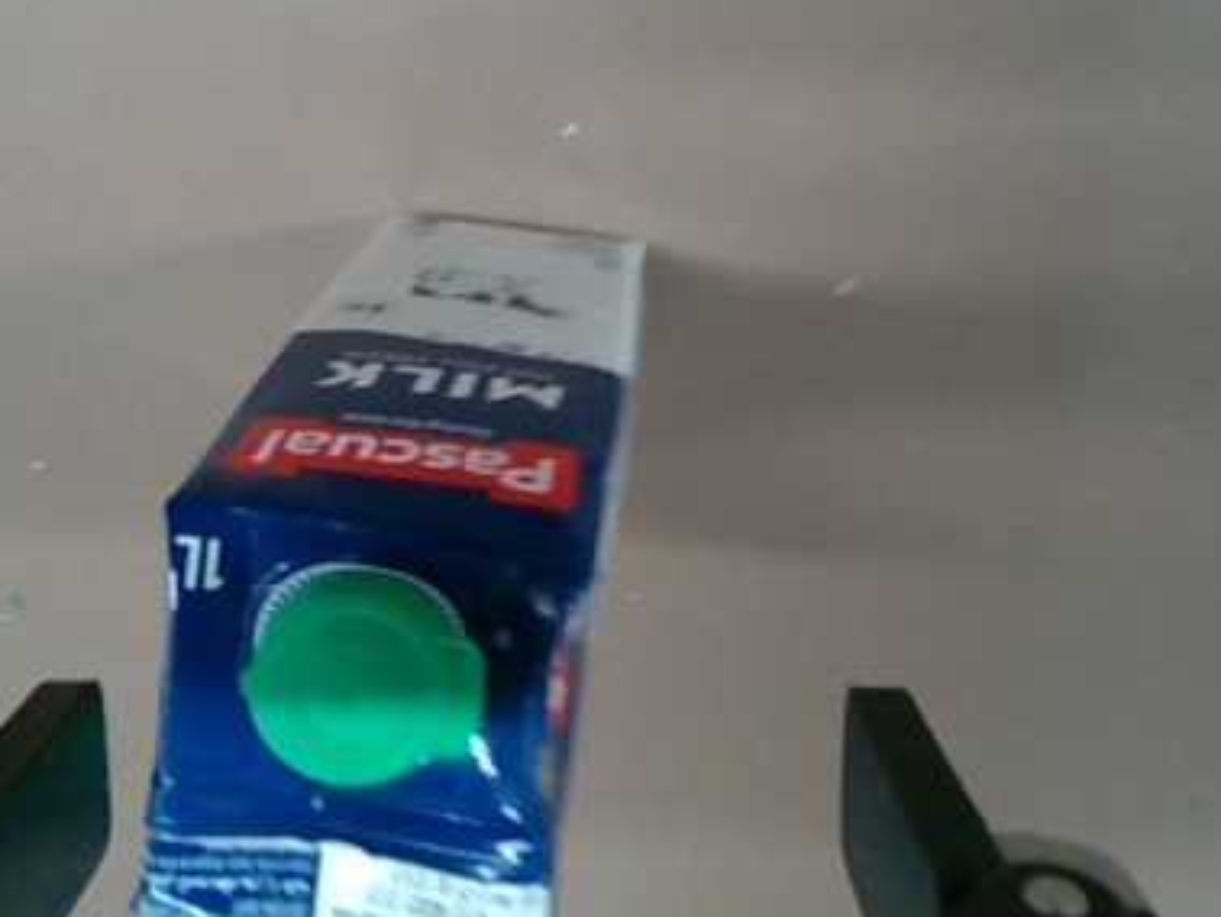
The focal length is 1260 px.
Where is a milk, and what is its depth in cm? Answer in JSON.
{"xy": [389, 615], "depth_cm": 18.4}
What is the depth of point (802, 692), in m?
0.411
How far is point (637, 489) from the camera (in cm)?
39.4
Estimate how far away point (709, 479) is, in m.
0.390
